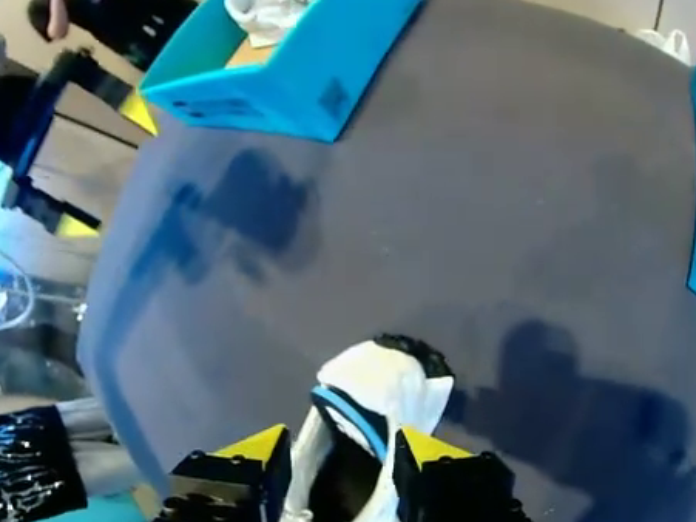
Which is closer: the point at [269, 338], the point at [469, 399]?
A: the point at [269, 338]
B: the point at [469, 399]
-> B
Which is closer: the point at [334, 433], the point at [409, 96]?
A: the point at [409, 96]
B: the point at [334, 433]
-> B
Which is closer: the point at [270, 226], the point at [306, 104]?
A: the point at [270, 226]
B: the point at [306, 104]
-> B
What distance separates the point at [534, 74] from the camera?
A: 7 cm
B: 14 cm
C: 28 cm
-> C
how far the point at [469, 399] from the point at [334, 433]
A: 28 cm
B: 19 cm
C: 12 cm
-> C
